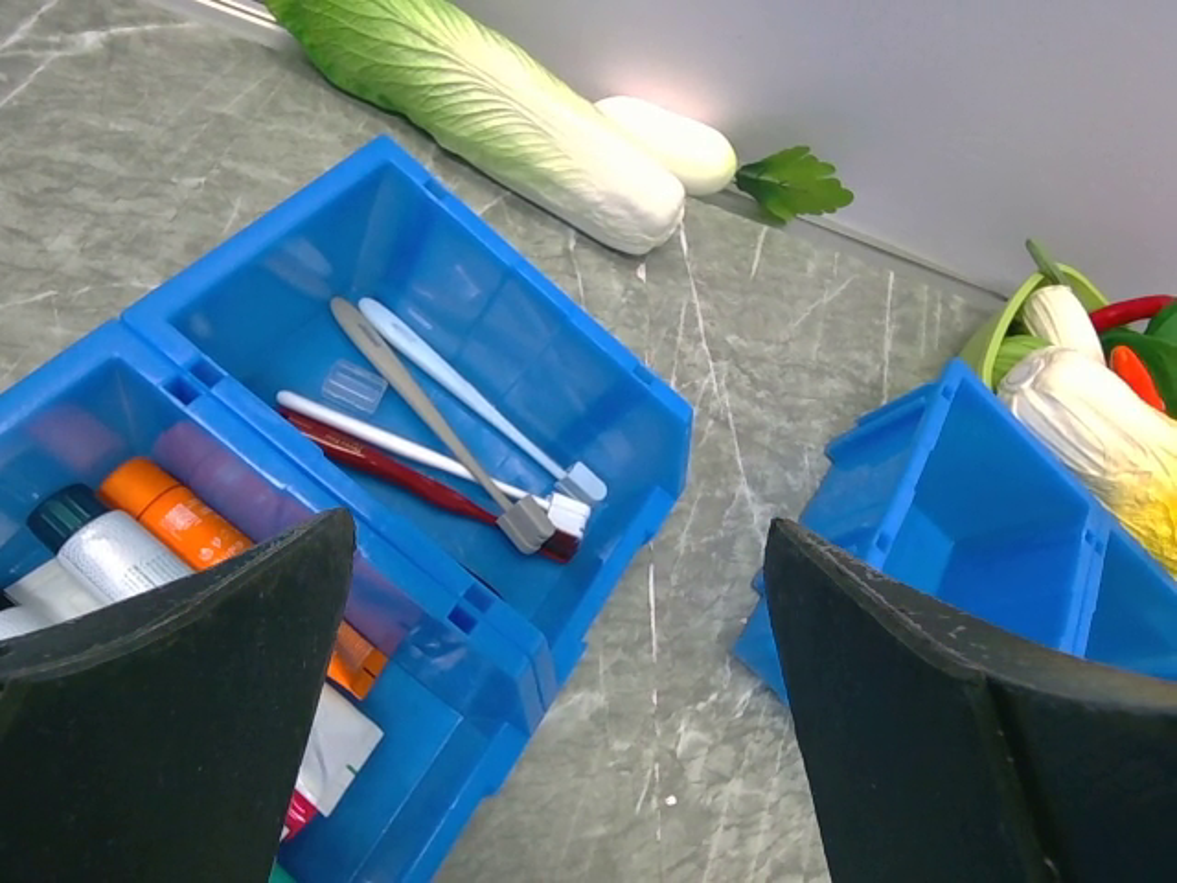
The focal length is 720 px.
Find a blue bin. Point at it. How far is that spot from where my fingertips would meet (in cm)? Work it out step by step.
Where the fingertips would meet: at (557, 532), depth ≈ 14.9 cm
Blue bin: at (173, 385), depth ≈ 26.9 cm
Forward = object depth − fingertip depth = 26.9 − 14.9 = 12.0 cm
Right of the fingertips ≈ -14.9 cm
Down from the fingertips ≈ -4.1 cm
Straight-line distance = √(forward² + right² + down²) = √(12.0² + (-14.9)² + (-4.1)²) = 19.6 cm
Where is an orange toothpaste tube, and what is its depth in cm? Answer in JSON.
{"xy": [140, 488], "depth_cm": 31.8}
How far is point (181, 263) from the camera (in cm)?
39.3
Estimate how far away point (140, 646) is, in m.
0.080
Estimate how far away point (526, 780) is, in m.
0.377
